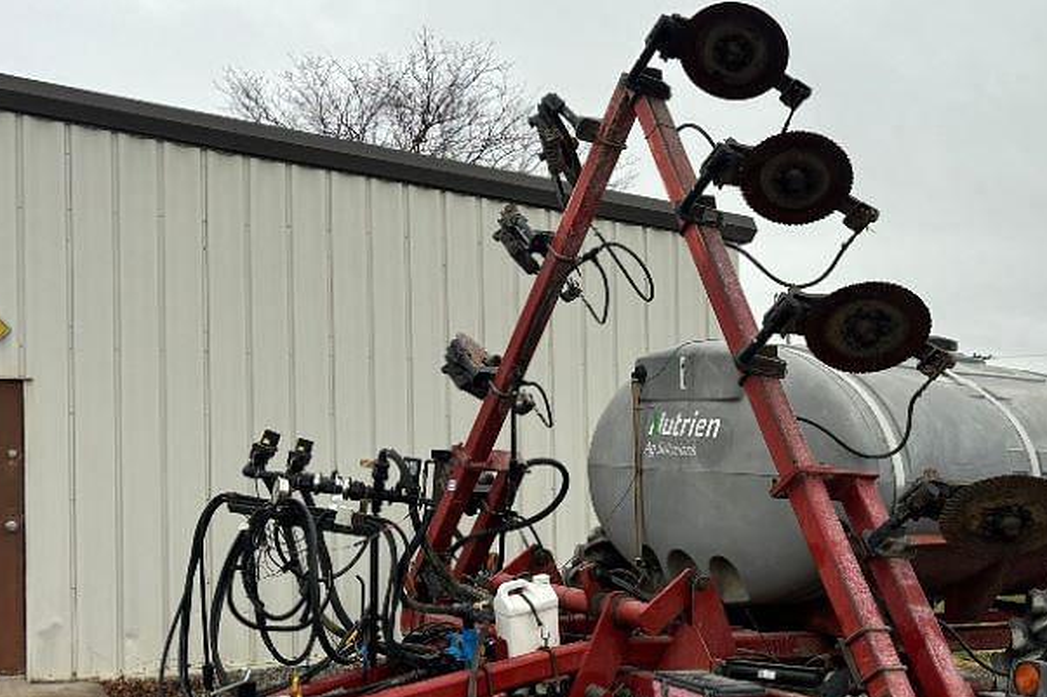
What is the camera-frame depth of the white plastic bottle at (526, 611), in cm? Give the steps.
Edges: (521, 577), (521, 656)
Real span across the line of sight ≈ 27.8 cm
Span in the image = 656 − 577 = 79 px
Focal length ≈ 1220 px
Depth = focal length × real span ÷ span in the image = 1220 × 27.8 ÷ 79 = 429.3 cm
